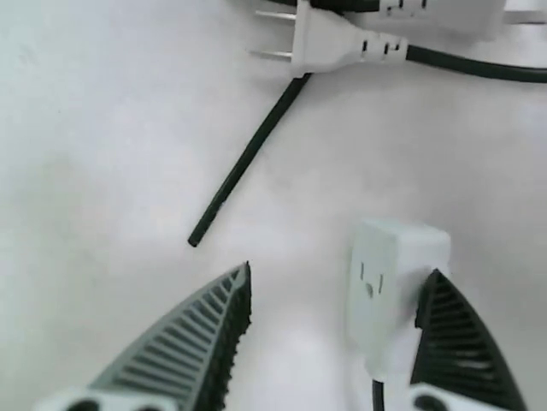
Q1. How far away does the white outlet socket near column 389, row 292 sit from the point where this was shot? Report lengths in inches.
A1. 4.6 in from the camera.

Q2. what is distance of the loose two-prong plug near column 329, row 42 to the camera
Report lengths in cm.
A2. The camera is 12.3 cm from the loose two-prong plug near column 329, row 42.

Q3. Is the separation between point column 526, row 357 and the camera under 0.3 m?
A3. Yes.

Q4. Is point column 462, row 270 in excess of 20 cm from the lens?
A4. No.

